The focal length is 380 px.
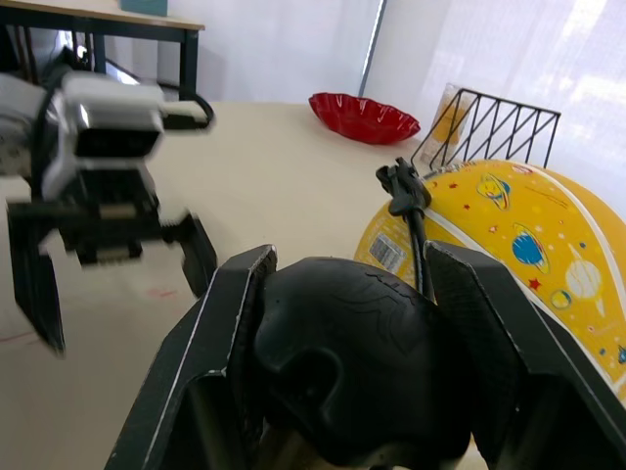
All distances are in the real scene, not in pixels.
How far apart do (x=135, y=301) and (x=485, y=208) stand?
266 millimetres

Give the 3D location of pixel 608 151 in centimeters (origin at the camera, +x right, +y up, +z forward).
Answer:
(57.0, 16.0, 73.3)

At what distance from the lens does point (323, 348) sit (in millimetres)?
62

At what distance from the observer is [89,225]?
232 millimetres

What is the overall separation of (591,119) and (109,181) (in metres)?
0.868

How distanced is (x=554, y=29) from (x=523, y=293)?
3.078 feet

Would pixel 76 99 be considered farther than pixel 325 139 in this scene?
No

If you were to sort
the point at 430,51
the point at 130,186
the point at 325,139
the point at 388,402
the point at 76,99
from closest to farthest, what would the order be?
the point at 388,402 → the point at 76,99 → the point at 130,186 → the point at 325,139 → the point at 430,51

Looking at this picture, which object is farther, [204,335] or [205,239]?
[205,239]

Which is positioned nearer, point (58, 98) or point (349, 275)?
point (349, 275)

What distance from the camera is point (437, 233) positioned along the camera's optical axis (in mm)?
205

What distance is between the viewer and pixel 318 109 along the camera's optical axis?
2.750 feet

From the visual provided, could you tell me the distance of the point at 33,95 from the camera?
26.9 cm

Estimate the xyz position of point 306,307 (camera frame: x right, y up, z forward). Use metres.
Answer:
(-0.001, -0.013, 0.068)

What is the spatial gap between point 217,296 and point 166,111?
7.82 inches

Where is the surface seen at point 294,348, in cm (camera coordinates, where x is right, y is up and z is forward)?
(-0.3, -1.9, 6.3)

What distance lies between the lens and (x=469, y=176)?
0.739ft

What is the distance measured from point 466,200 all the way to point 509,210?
2.2 cm

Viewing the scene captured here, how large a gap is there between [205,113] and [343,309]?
8.84 inches

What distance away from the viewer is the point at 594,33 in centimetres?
72.3

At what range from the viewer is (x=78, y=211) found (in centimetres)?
22.4

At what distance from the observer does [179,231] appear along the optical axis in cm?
25.8

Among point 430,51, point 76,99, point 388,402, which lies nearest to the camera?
point 388,402
